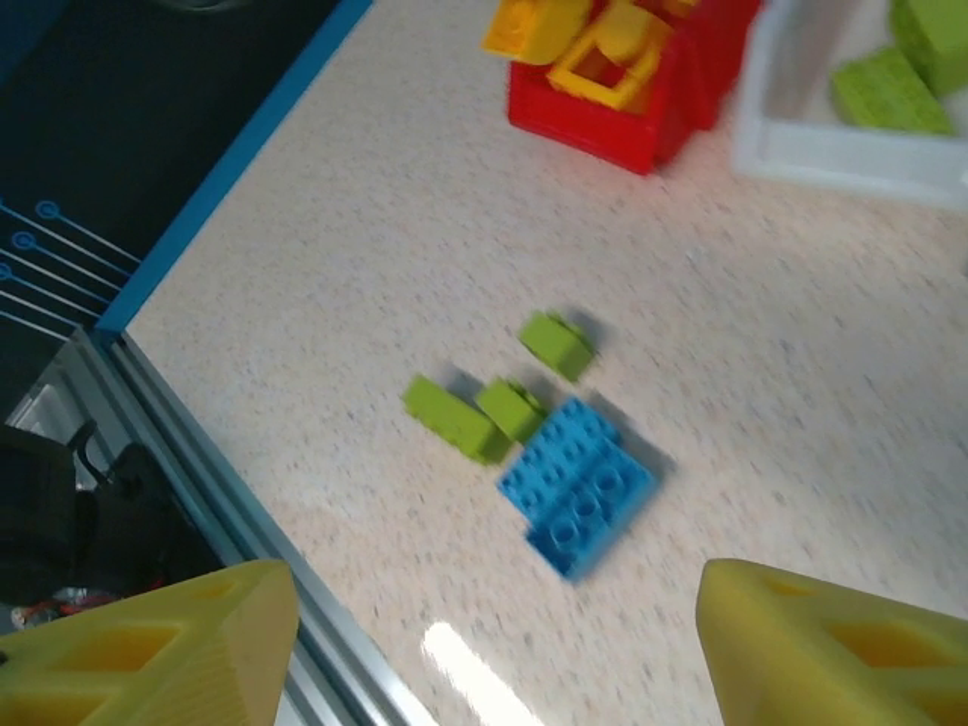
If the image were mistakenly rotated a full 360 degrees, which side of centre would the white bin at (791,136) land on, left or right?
Right.
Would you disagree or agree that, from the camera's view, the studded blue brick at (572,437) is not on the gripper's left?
Agree.
